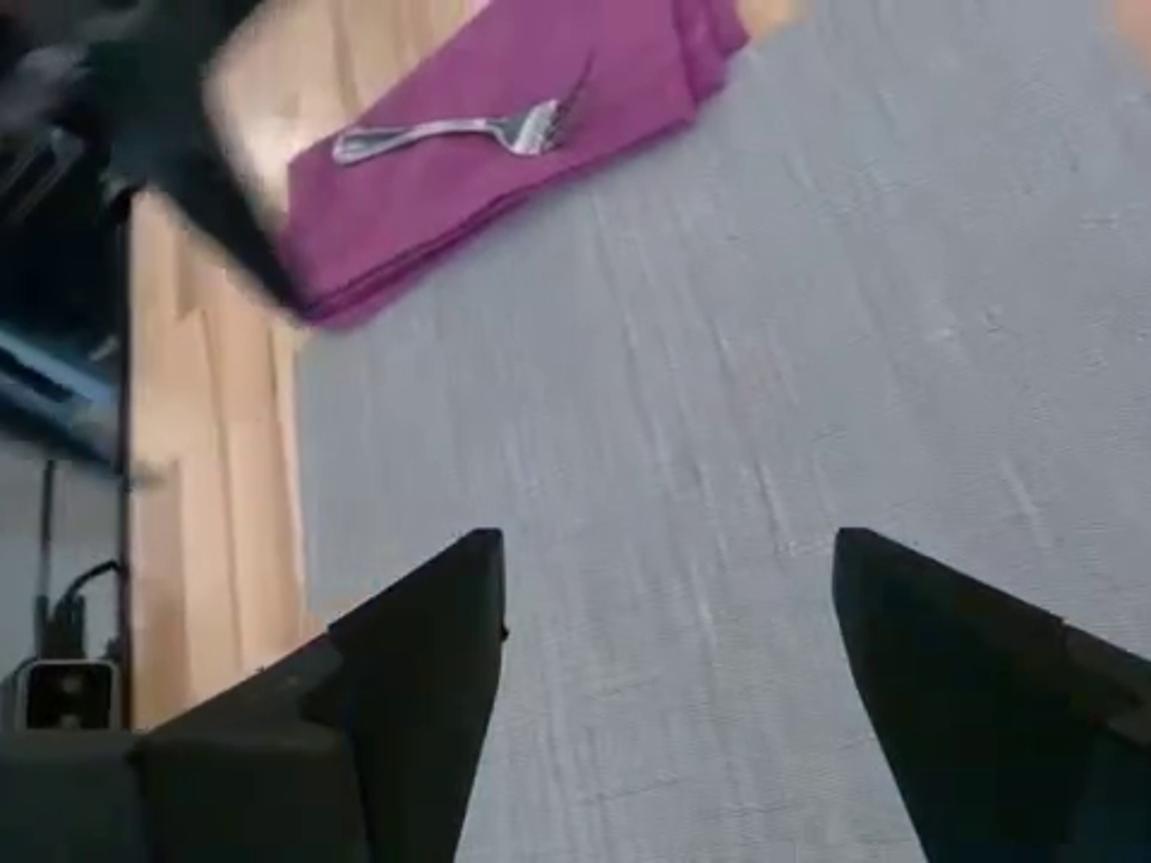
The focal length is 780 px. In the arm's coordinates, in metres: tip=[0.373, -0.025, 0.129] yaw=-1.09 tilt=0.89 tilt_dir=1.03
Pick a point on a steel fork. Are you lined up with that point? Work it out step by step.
Steel fork: at (454, 133)
Where the gripper would land if it went straight down: (898, 645)
Gap right in the picture ≈ -0.166 m
Gap up in the picture ≈ 0.239 m
Picture right, in the arm's axes = (cos(yaw), sin(yaw)) = (cos(-1.09), sin(-1.09)) = (0.462, -0.887)
Picture up, in the arm's axes = (-sin(yaw), cos(yaw)) = (0.887, 0.462)
Move = gap right * picture right + gap up * picture up = -0.166 * (0.462, -0.887) + 0.239 * (0.887, 0.462) = (0.135, 0.258) m
Target = tip + move = (0.373, -0.025) + (0.135, 0.258) = (0.508, 0.233) m
Length of the move = sqrt(0.135^2 + 0.258^2) = 0.291 m
Lined up (within 0.02 m)? 0.291 >= 0.02, so no
